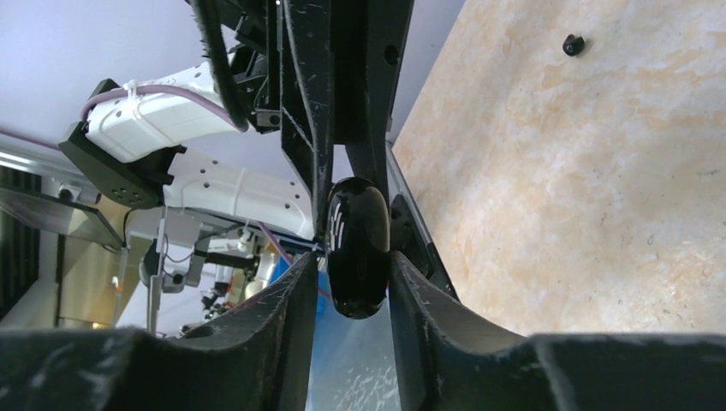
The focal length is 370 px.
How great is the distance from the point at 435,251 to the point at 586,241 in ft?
0.733

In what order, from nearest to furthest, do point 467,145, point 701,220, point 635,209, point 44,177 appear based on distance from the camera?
point 701,220 → point 635,209 → point 467,145 → point 44,177

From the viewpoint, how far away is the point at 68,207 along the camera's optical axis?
2.242 ft

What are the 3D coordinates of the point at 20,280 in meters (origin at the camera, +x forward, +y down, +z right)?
(3.496, 0.691, -3.277)

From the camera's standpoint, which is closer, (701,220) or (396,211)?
(701,220)

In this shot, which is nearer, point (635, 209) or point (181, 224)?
point (635, 209)

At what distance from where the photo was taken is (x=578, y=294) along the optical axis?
0.933 ft

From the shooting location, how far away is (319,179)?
156 mm

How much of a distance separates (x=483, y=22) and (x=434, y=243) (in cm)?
33.7

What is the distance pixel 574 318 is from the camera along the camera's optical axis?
282 mm

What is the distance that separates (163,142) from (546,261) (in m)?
0.382

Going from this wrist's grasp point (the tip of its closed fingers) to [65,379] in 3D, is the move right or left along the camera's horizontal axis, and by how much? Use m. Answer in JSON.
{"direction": "left", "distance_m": 0.021}

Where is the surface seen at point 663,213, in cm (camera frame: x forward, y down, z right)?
(24.3, 0.4, 20.0)

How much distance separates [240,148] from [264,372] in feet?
2.543

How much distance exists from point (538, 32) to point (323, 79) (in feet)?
1.216

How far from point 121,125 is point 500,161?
39.7cm

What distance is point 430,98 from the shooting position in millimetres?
649

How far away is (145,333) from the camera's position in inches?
1.35

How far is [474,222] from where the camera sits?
43.3 centimetres

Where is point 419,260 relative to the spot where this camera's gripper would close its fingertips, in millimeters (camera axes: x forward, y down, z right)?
(357, 51, 81)

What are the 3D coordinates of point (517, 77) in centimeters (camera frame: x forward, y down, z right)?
(43.3, -15.4, 18.2)

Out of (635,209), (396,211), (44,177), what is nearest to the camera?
(635,209)

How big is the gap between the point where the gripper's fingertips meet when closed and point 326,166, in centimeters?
4.0

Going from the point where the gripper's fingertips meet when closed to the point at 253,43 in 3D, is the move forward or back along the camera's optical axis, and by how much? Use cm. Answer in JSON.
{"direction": "forward", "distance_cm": 10.9}

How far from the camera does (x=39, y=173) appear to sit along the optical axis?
74.0 centimetres

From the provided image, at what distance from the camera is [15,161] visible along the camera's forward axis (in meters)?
0.722

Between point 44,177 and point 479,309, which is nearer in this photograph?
point 479,309
